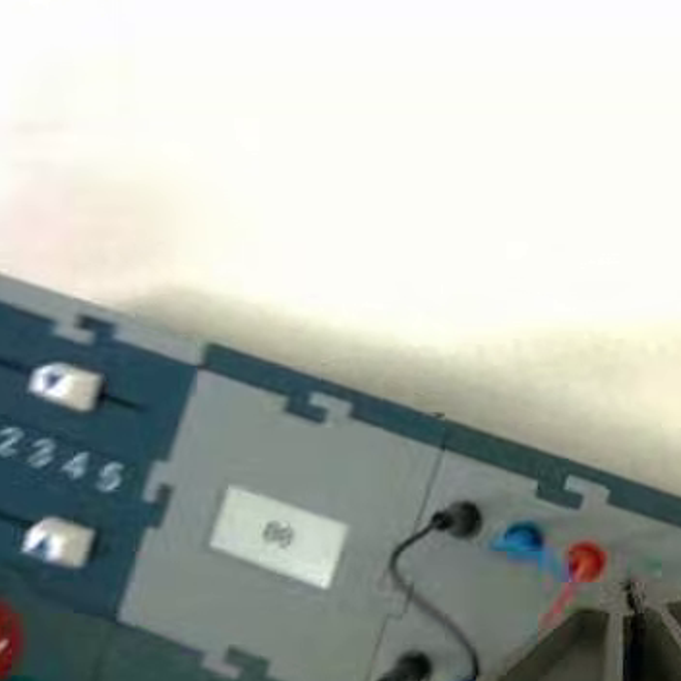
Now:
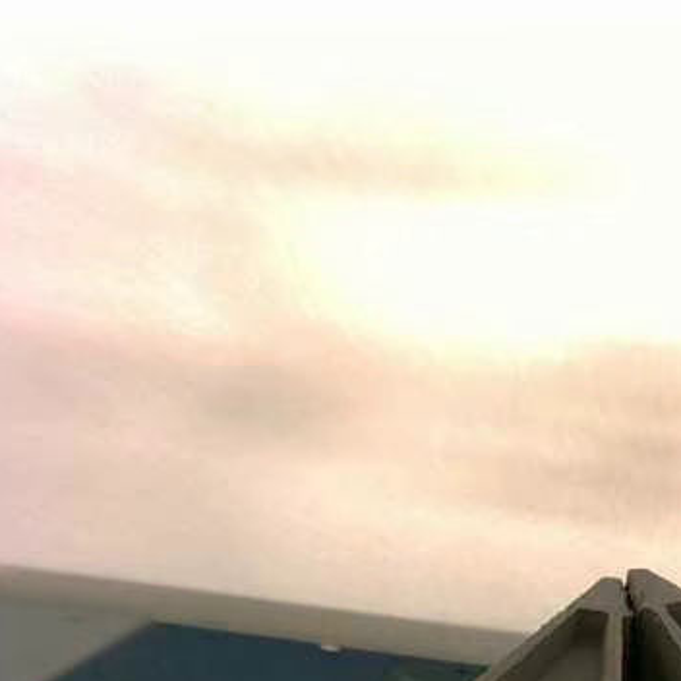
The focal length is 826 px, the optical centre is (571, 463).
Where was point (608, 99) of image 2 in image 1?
[402, 76]
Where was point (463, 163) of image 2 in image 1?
[303, 154]
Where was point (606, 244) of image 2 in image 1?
[427, 184]
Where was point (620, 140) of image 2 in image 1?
[419, 103]
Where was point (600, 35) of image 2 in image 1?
[385, 32]
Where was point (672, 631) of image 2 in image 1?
on the gripper
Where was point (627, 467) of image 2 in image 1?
[488, 355]
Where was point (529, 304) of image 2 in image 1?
[378, 247]
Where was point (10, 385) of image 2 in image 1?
out of view
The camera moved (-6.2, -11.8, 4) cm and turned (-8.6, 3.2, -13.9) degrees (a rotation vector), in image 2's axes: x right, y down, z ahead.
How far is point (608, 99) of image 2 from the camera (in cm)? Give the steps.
Match in image 1: (402, 76)
Lens distortion: small
Without the rotation = (402, 76) rotated by (8.6, -3.2, 13.9) degrees = (460, -132)
Parallax in y = -132 − 99 = -231 px
Pixels from centre = -132 − 463 = -595 px
Depth = (focal length × move down − pixels from centre × move ahead) ÷ parallax = (826 × (-11.8) − (-595) × 4) ÷ (-231) = (-9746.8 − (-2380)) ÷ (-231) = -7366.8 ÷ (-231) = 31.9 cm
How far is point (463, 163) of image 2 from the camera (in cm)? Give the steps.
Match in image 1: (303, 154)
Lens distortion: small
Without the rotation = (303, 154) rotated by (8.6, -3.2, 13.9) degrees = (335, -72)
Parallax in y = -72 − 163 = -235 px
Pixels from centre = -72 − 463 = -535 px
Depth = (focal length × move down − pixels from centre × move ahead) ÷ parallax = (826 × (-11.8) − (-535) × 4) ÷ (-235) = (-9746.8 − (-2140)) ÷ (-235) = -7606.8 ÷ (-235) = 32.4 cm
